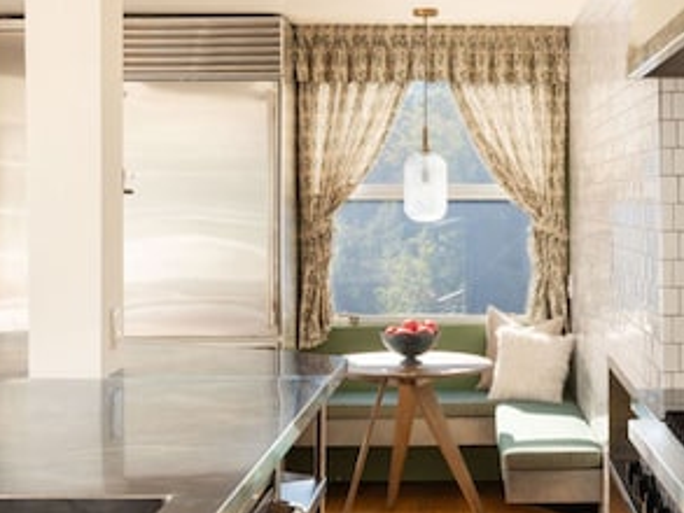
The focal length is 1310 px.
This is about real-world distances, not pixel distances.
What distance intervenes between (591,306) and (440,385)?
1349 millimetres

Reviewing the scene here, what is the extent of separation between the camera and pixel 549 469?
5.46 meters

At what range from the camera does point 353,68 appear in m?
7.25

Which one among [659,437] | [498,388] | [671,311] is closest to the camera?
[659,437]

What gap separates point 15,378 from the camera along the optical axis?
402cm

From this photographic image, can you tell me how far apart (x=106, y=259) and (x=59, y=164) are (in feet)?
1.10

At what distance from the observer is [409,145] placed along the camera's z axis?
753 cm

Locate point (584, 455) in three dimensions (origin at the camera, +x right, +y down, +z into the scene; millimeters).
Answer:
(1026, 843, 5481)

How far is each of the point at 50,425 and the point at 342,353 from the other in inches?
171

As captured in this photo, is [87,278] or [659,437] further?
[87,278]

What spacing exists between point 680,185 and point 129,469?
2.11m

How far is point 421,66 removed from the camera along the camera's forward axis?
23.9ft

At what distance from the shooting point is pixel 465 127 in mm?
7421

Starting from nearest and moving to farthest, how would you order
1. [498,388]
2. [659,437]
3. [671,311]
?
1. [659,437]
2. [671,311]
3. [498,388]

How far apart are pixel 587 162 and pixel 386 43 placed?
60.4 inches

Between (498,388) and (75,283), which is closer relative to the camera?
(75,283)

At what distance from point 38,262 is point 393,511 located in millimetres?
2884

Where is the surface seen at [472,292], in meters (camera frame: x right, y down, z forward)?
(0.76, 0.21, 7.52)

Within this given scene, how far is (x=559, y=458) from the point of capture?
5467 mm

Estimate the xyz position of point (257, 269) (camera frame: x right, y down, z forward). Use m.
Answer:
(-0.44, 0.07, 6.85)

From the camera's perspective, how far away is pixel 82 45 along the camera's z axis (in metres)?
4.15

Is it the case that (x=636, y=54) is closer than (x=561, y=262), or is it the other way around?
(x=636, y=54)

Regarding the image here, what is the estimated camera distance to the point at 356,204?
7578 mm
